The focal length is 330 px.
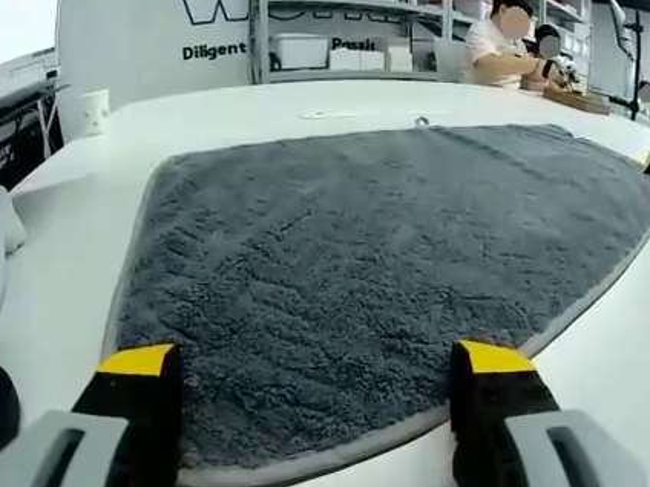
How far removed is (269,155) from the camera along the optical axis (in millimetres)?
326

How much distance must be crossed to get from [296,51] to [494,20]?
1413mm

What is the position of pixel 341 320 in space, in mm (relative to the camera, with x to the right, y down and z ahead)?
(7, 34, 142)

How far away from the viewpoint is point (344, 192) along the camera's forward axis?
0.250 metres

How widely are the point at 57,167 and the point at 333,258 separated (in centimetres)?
42.9

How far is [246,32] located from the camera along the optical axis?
2.172m

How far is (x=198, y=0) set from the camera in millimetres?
1885

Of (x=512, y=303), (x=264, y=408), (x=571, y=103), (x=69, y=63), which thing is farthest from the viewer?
(x=69, y=63)

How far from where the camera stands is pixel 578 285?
0.495 ft

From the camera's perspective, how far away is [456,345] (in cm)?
11.8

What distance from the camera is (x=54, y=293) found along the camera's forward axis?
142mm

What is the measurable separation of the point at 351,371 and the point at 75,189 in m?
0.330

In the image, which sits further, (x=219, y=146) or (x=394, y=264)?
(x=219, y=146)

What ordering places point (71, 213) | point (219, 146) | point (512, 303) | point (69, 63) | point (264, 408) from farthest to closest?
point (69, 63) > point (219, 146) > point (71, 213) > point (512, 303) > point (264, 408)

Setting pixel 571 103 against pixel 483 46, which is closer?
pixel 571 103

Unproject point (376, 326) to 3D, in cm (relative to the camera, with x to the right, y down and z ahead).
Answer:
(2.3, 3.7, 13.9)

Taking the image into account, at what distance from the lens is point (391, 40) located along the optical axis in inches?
92.48

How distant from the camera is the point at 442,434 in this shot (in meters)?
0.096

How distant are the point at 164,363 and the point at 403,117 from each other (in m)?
0.513

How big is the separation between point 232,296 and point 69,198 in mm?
242

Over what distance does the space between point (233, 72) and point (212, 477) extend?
2767mm

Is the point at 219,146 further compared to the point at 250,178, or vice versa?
the point at 219,146

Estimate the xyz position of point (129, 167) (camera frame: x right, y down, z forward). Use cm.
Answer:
(-22.2, -8.1, 31.4)
